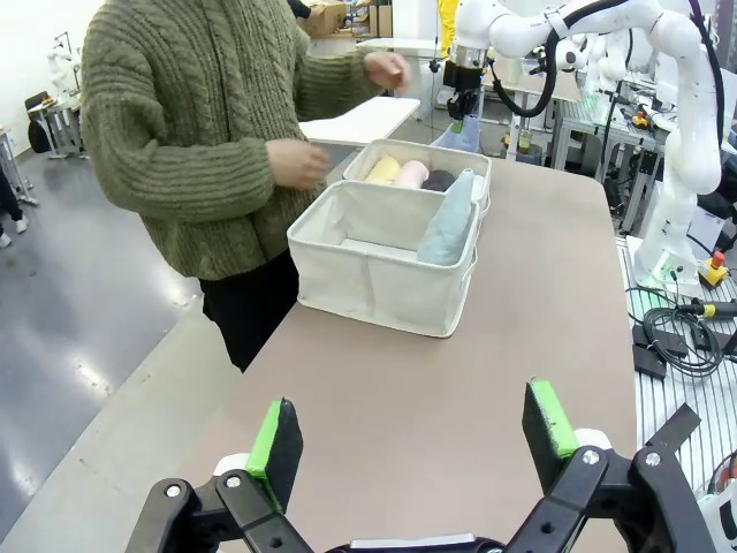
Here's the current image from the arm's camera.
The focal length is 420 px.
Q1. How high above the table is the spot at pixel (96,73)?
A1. 0.440 metres

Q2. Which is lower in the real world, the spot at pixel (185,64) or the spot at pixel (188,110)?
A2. The spot at pixel (188,110)

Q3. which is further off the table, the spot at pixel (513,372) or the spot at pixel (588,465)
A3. The spot at pixel (588,465)

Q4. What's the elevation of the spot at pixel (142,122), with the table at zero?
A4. 0.347 metres

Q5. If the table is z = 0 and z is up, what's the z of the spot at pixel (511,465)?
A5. 0.000 metres

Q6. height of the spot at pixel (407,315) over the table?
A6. 0.037 metres

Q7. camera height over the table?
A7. 0.499 metres

